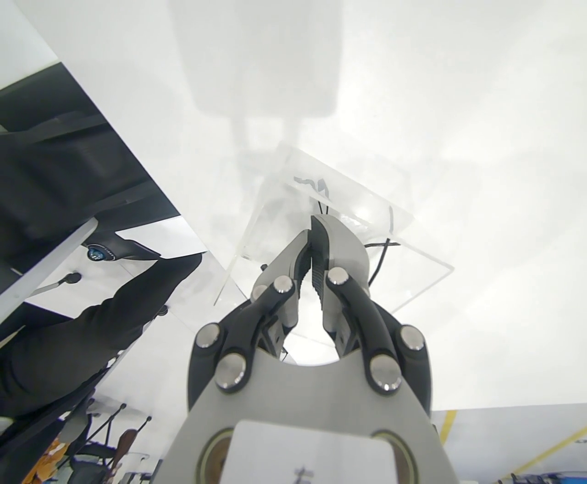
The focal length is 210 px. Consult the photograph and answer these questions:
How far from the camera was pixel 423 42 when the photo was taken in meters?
0.083

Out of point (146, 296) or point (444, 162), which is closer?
point (444, 162)

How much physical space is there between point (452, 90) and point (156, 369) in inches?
97.55

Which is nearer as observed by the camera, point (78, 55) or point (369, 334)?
point (369, 334)

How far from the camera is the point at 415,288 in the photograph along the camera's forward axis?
6.52 inches

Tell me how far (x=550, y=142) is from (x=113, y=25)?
206 millimetres

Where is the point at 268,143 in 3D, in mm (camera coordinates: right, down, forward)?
(-22, -44, 107)

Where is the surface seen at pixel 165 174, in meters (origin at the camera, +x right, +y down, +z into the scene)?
(-0.085, -0.030, 0.119)

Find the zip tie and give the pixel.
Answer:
(382,257)

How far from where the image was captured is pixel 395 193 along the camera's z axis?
0.120 m

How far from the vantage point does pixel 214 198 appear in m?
0.126

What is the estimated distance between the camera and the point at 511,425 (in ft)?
7.065

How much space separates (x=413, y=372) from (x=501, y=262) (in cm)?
13.8

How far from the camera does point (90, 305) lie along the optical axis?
1287 millimetres

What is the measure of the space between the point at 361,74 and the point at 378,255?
106mm

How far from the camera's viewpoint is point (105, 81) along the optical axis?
94 millimetres

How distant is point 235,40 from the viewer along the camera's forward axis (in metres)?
0.085

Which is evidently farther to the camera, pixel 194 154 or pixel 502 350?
pixel 502 350

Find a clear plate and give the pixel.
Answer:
(367, 197)
